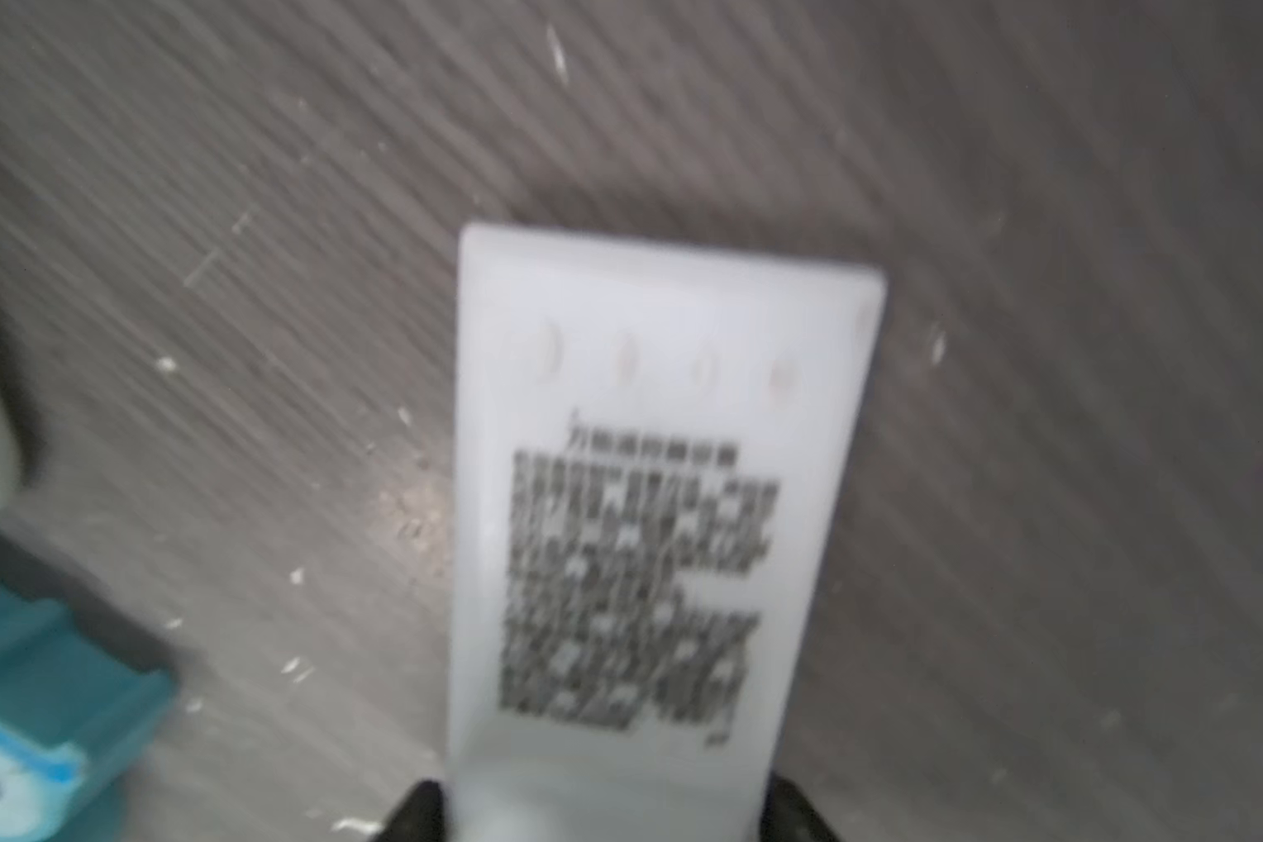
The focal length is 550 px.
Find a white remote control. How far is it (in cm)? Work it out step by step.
Position in the image: (612, 558)
Opposite edges: (454, 602), (806, 614)
Size in pixels = sqrt((806 - 454)**2 + (614 - 602)**2) = 352 px
Actual size ~ 4.7 cm
Distance from the camera = focal length * actual size / size in pixels = 550 * 4.7 / 352 = 7.3 cm
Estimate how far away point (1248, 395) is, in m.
0.076
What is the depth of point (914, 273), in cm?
7.4
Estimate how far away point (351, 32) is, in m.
0.070
